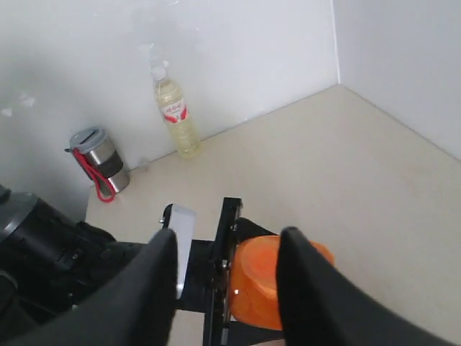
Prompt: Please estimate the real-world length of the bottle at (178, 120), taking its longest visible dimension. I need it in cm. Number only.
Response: 23.3

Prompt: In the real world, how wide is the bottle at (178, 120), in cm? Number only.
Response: 5.8

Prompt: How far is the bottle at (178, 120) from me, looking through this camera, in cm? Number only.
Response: 82.2

